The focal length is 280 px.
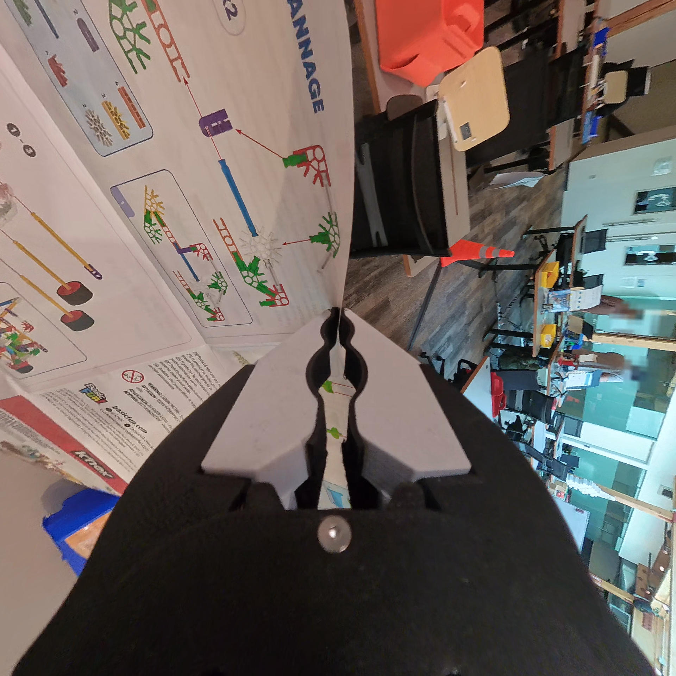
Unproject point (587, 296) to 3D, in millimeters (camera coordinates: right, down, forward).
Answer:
(3190, -525, 3627)

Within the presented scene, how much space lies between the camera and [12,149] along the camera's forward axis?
12.8cm

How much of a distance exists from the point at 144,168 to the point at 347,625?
17.1 cm

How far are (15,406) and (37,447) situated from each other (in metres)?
0.044

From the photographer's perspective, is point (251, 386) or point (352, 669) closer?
point (352, 669)

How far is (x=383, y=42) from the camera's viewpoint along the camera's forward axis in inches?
42.04

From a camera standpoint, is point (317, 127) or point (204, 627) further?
point (317, 127)

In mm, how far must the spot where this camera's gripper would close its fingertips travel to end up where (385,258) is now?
2376

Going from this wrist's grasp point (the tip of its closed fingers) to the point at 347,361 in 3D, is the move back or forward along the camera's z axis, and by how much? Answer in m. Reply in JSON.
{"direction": "back", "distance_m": 0.041}

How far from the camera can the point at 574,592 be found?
0.151 feet

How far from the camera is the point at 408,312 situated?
2.778m

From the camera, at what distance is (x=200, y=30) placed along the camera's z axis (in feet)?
0.322

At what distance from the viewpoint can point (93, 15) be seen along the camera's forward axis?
4.03 inches

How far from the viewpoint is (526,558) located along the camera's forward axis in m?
0.049

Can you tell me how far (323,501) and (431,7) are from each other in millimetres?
1431

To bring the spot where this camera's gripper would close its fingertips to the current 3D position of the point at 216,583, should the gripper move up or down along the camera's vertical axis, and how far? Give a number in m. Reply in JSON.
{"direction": "down", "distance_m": 0.053}

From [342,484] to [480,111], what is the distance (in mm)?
1703

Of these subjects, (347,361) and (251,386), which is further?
(347,361)

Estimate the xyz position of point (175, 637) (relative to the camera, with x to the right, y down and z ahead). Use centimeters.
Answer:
(-2.2, 4.1, 3.9)

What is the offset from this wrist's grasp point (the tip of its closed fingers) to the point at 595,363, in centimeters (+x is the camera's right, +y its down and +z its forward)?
(357.7, 37.4, 378.2)

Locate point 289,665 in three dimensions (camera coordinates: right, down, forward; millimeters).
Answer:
(-6, 42, 37)

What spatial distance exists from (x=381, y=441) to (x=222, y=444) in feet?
0.127

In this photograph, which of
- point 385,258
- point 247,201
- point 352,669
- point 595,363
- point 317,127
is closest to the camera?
point 352,669

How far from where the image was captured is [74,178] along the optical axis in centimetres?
13.4

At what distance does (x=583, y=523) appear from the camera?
183.80 inches

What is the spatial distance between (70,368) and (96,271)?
7.9 cm

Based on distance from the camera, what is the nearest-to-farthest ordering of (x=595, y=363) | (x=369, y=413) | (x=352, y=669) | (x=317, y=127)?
(x=352, y=669) → (x=369, y=413) → (x=317, y=127) → (x=595, y=363)
